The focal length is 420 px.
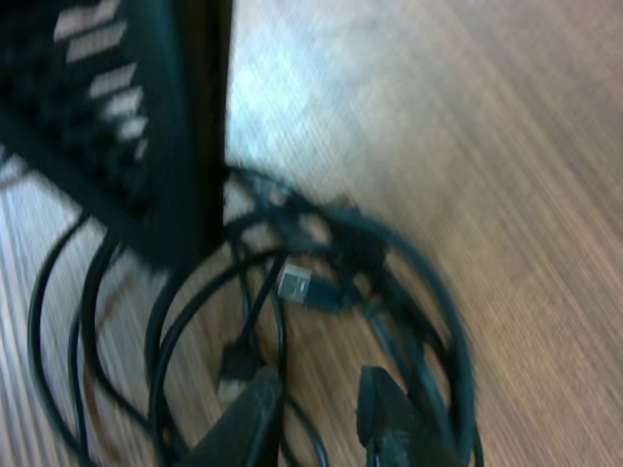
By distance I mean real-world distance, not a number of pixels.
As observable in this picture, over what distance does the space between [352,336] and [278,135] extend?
110mm

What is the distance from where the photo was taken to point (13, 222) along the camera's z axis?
20.4 centimetres

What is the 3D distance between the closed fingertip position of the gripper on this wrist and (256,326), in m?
0.102

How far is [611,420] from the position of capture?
183 mm

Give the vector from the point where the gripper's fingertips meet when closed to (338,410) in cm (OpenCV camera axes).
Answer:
(0.9, 4.2, 8.7)

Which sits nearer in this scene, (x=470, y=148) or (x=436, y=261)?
(x=436, y=261)

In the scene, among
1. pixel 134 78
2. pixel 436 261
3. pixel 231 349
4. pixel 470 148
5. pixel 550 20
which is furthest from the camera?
pixel 550 20

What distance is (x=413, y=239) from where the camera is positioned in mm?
207

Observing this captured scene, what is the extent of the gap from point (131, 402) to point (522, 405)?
6.73 inches

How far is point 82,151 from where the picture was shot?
3.22 inches

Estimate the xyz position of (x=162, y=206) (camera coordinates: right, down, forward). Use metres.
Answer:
(-0.030, -0.005, 0.086)

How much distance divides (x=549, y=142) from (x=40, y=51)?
237 mm

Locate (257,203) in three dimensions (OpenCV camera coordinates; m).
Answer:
(-0.026, -0.015, 0.210)

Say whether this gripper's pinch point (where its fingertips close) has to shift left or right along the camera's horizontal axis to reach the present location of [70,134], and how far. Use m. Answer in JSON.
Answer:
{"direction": "left", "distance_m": 0.048}

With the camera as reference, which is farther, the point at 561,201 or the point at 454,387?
the point at 561,201

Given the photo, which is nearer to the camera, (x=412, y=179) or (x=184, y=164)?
(x=184, y=164)

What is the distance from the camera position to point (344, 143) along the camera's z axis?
22.3 cm

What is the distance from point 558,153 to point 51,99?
0.774ft

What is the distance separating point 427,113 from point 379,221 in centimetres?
7.0

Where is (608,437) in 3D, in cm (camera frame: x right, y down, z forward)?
(13.2, 9.1, 18.1)

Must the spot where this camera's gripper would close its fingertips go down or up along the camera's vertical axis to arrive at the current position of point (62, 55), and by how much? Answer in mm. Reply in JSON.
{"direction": "up", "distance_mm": 64}

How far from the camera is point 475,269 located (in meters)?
0.203

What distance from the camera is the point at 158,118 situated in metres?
0.075

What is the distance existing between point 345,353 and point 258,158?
106mm

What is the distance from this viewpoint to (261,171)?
21.6 centimetres

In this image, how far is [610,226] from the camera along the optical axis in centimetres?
21.2

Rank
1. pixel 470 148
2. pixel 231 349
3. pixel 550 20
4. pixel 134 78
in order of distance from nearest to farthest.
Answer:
pixel 134 78, pixel 231 349, pixel 470 148, pixel 550 20
